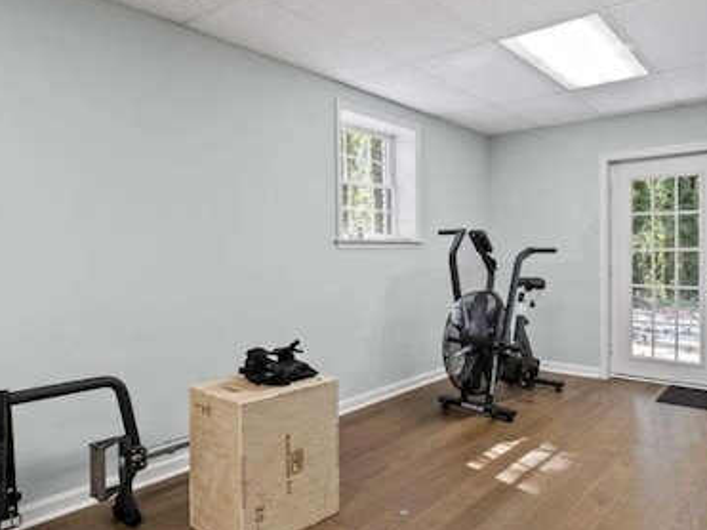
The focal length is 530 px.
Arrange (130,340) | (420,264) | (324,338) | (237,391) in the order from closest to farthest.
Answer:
1. (237,391)
2. (130,340)
3. (324,338)
4. (420,264)

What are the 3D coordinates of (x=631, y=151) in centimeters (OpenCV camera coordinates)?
(247, -101, 454)

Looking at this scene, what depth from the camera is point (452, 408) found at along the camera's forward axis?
13.0ft

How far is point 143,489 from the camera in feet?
9.12

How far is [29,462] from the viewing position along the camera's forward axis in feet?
8.05

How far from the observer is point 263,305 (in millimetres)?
3357

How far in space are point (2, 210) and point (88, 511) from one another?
1.39m

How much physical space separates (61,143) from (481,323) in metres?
2.90

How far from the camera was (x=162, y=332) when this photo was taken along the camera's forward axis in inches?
113

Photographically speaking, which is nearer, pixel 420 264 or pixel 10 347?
pixel 10 347

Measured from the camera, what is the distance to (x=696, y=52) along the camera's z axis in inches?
123

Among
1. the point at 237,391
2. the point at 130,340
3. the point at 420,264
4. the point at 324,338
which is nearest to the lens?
the point at 237,391

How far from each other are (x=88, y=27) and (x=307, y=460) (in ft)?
7.35

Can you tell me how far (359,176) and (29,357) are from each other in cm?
267

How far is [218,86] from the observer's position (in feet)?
10.2

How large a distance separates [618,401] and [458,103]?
8.81ft

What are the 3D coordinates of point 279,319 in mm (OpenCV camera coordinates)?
(-461, 339, 3439)

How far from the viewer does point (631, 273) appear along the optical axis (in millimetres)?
4707

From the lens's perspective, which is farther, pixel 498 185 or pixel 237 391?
pixel 498 185

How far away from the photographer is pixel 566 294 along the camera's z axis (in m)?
4.95

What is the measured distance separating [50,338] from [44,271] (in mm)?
300

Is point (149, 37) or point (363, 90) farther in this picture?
point (363, 90)

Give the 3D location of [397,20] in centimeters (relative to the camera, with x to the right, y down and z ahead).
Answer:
(24, -131, 279)
